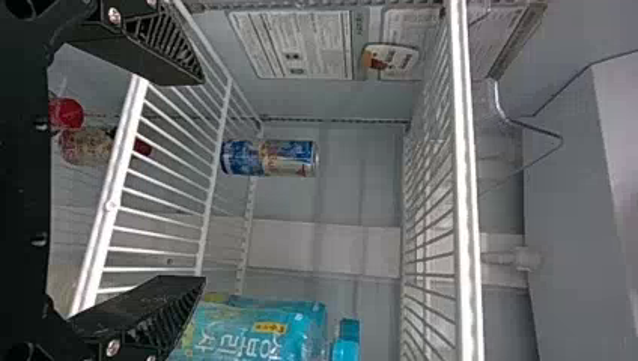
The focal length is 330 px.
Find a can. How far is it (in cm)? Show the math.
Pixel: (267, 158)
Edge pixels: (221, 158), (318, 158)
Size in the image = 318 - 221 = 97 px
Real size: about 13.4 cm
Distance = focal length * real size / size in the image = 330 * 13.4 / 97 = 45.6 cm
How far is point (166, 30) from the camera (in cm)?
14.9
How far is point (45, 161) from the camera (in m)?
0.083
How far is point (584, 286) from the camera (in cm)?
39.0
